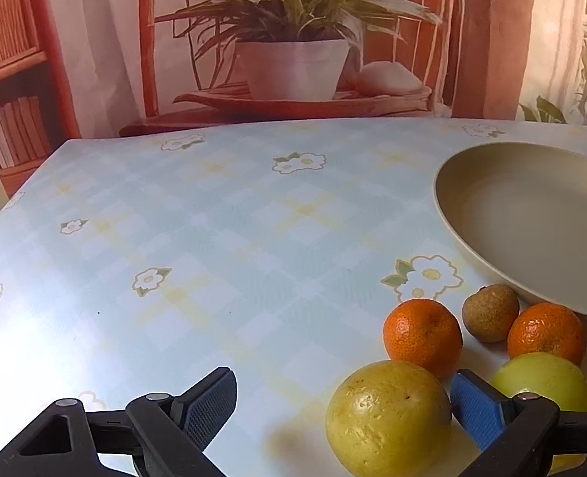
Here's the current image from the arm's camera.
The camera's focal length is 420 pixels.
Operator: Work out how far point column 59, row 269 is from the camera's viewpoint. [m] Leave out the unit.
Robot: 0.263
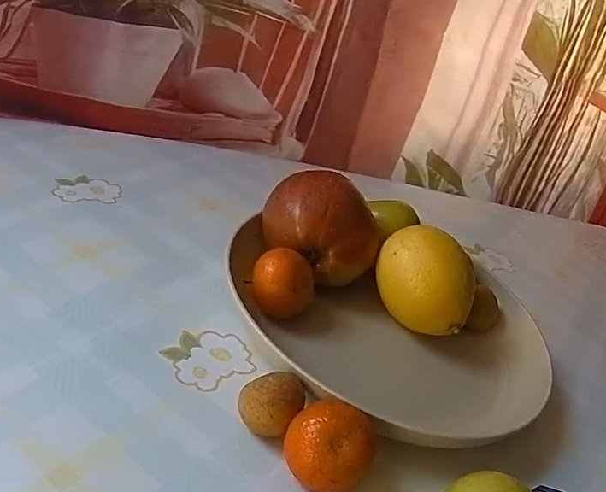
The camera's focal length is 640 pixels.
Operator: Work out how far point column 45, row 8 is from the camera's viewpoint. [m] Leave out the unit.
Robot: 0.525
